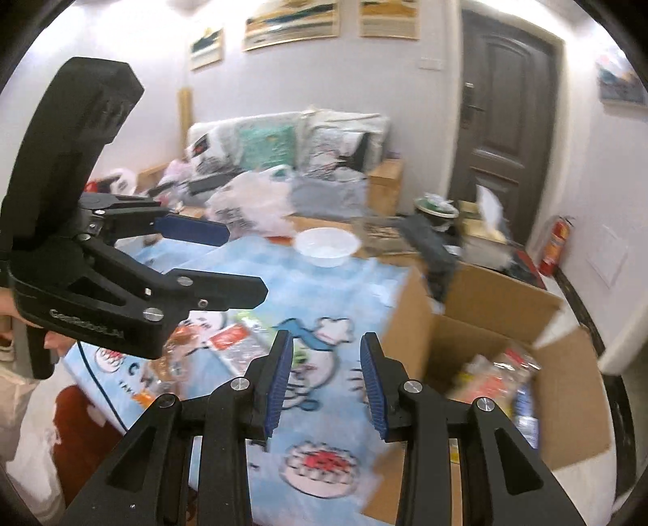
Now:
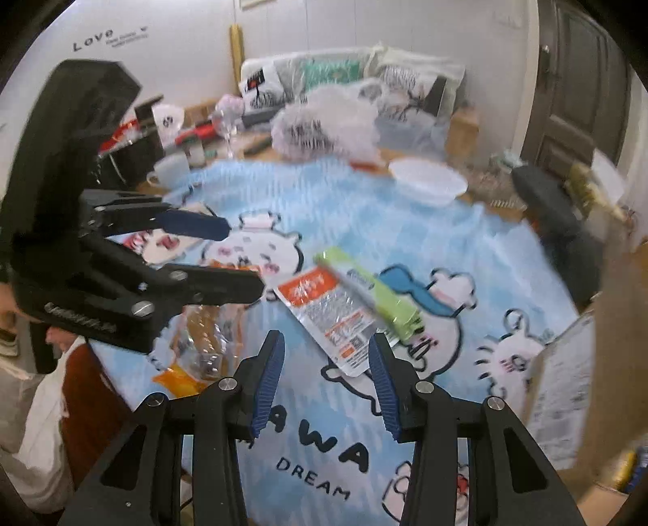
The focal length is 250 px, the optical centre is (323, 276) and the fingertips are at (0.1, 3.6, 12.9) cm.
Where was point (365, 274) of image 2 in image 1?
[266, 327]
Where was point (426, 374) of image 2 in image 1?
[307, 390]
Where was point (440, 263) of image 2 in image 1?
[326, 312]
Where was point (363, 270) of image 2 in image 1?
[265, 324]
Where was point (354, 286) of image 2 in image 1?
[258, 335]
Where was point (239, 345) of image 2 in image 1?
[185, 378]
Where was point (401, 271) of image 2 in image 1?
[294, 322]
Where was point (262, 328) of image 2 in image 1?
[199, 368]
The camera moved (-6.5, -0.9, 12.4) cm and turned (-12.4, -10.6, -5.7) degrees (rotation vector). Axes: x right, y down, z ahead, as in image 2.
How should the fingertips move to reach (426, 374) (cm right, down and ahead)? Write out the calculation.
In image 1: (307, 390)
Lens distortion: too large to triangulate
Depth ≈ 19.4 cm
Right of the camera ≈ 9.1 cm
Down from the camera ≈ 8.7 cm
From the fingertips = (right, down, depth) - fingertips = (9.1, 8.7, 19.4) - (0.1, 3.6, 12.9) = (9.0, 5.1, 6.5) cm
Would closing now pinch that exact spot? no
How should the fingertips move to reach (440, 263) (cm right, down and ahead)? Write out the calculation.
In image 1: (326, 312)
Lens distortion: too large to triangulate
Depth ≈ 28.5 cm
Right of the camera ≈ 14.5 cm
Down from the camera ≈ -1.6 cm
From the fingertips = (right, down, depth) - fingertips = (14.5, -1.6, 28.5) - (0.1, 3.6, 12.9) = (14.4, -5.2, 15.6) cm
Would closing now pinch that exact spot? no
